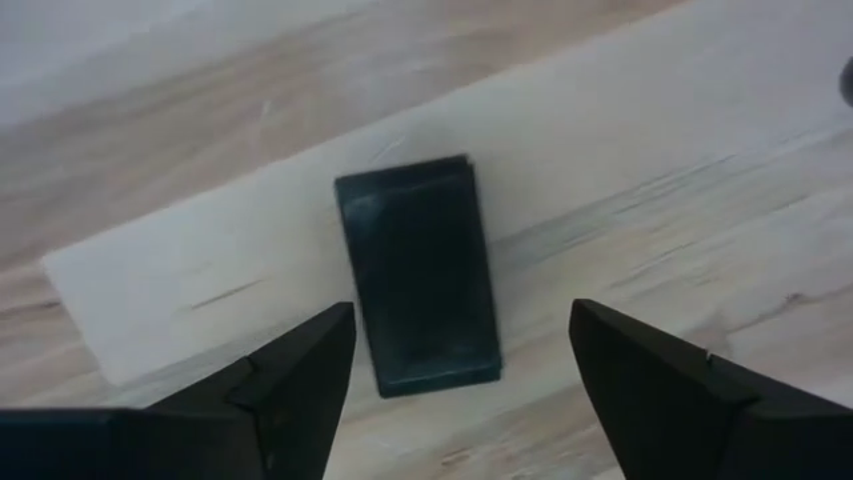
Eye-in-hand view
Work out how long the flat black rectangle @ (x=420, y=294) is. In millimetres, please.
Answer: Taking its longest dimension, the flat black rectangle @ (x=420, y=294) measures about 61 millimetres.
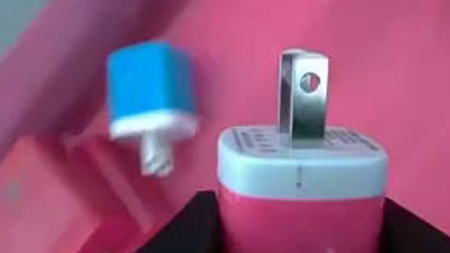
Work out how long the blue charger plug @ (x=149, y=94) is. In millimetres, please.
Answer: Taking its longest dimension, the blue charger plug @ (x=149, y=94) measures about 60 millimetres.
